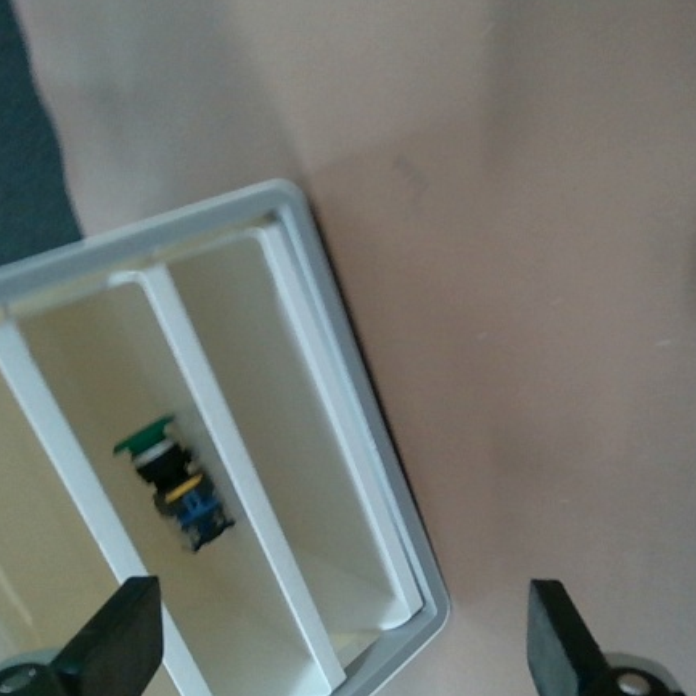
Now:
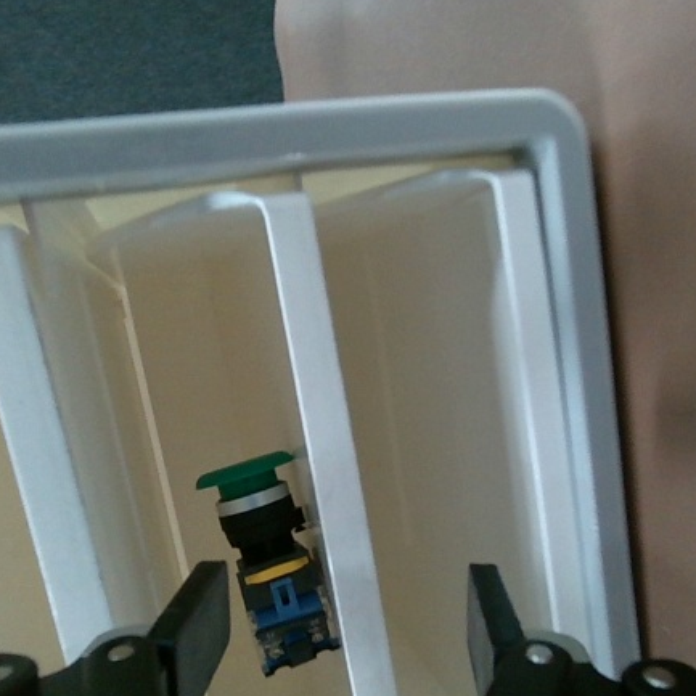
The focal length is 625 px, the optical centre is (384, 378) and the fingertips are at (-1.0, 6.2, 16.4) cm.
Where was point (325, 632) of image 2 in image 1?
[223, 517]
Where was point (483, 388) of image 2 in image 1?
[284, 352]
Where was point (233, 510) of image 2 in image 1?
[143, 462]
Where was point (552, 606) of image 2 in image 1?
[363, 497]
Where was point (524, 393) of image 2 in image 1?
[307, 350]
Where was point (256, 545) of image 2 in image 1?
[165, 478]
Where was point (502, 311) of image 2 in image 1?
[283, 305]
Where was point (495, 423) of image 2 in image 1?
[297, 372]
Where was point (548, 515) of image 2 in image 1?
[340, 424]
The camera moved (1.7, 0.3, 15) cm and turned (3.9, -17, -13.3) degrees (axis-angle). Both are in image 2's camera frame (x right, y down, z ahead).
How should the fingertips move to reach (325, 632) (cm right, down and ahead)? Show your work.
Same point in image 1: (223, 517)
Lens distortion: small
Corrected for the turn = (223, 517) rotated by (-3.9, 17, 13.3) degrees = (378, 537)
Parallax in y = 537 - 632 = -95 px
Pixels from centre = 537 - 378 = 159 px
Depth = (focal length * move down - pixels from centre * move ahead) / parallax = (625 * 0.3 - 159 * 15) / (-95) = (187.5 - 2385) / (-95) = -2197.5 / (-95) = 23.1 cm
Right of the camera = (x - centre x) * depth / focal length = (325 - 384) * 23.1 / 625 = -2.2 cm
Down from the camera = (y - centre y) * depth / focal length = (632 - 378) * 23.1 / 625 = 9.4 cm
Offset = (right, down, depth) - fingertips = (-2.2, 9.4, 23.1) - (-1.0, 6.2, 16.4) = (-1.2, 3.2, 6.7) cm
Between the fingers? no
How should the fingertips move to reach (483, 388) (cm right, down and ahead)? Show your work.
Same point in image 1: (284, 352)
Lens distortion: small, but the parallax is too slight for a reliable depth
Depth by eye: about 21.5 cm
Right of the camera = (x - centre x) * depth / focal length = (483 - 384) * 21.5 / 625 = 3.4 cm
Down from the camera = (y - centre y) * depth / focal length = (388 - 378) * 21.5 / 625 = 0.3 cm
Offset = (right, down, depth) - fingertips = (3.4, 0.3, 21.5) - (-1.0, 6.2, 16.4) = (4.4, -5.9, 5.1) cm
Between the fingers? no
